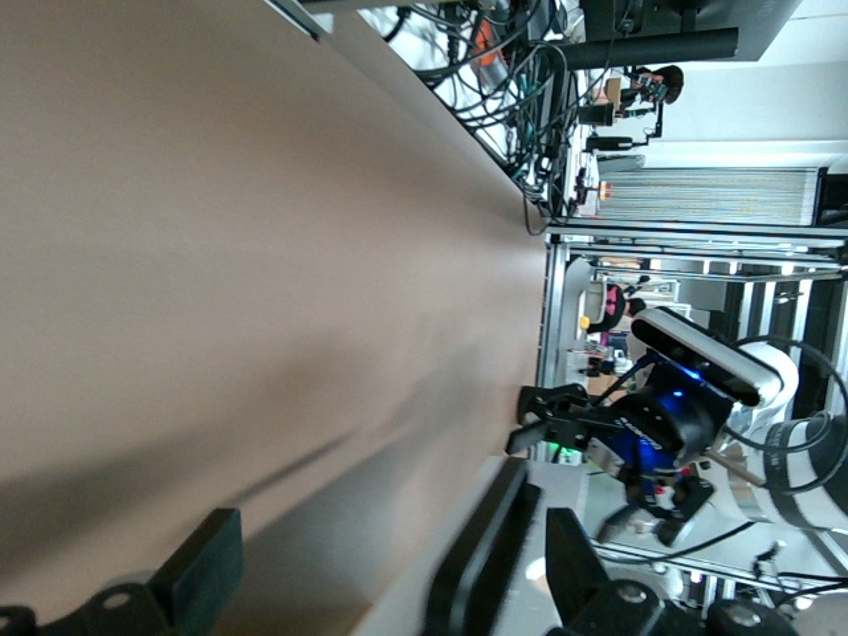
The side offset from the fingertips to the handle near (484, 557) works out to 0.042 metres to the right.
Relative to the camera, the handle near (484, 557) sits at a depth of 0.289 metres.
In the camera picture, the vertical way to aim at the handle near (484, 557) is down.
